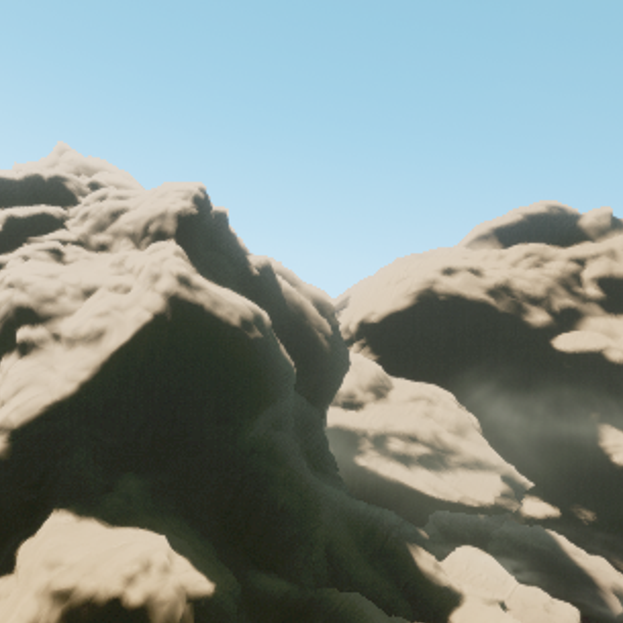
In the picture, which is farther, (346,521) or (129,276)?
(346,521)

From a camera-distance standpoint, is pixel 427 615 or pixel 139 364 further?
pixel 427 615

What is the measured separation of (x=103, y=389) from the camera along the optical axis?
122 ft

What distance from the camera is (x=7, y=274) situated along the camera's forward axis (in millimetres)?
43275

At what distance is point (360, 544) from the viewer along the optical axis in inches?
1997

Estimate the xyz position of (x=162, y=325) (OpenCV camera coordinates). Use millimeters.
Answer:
(-9697, 943, 41030)

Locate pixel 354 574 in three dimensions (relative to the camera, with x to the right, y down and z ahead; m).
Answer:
(2.83, 18.73, 46.00)

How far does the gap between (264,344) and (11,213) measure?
2372 cm

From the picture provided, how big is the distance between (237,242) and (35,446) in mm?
37744

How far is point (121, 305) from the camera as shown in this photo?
41564 millimetres

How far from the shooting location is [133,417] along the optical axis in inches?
1525

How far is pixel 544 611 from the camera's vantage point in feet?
228

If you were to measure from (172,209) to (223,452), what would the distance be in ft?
70.0

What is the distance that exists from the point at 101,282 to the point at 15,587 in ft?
75.8

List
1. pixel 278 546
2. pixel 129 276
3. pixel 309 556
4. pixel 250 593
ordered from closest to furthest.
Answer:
pixel 250 593 < pixel 278 546 < pixel 309 556 < pixel 129 276

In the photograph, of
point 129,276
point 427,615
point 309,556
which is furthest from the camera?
point 427,615

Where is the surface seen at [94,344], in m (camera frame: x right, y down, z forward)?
(-13.39, 1.99, 38.51)

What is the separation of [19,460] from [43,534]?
5.17 m

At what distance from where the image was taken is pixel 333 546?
1822 inches

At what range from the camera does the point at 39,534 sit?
2827 cm

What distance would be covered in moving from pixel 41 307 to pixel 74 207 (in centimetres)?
1834

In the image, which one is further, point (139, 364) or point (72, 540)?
point (139, 364)

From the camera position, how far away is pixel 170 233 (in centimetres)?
5135
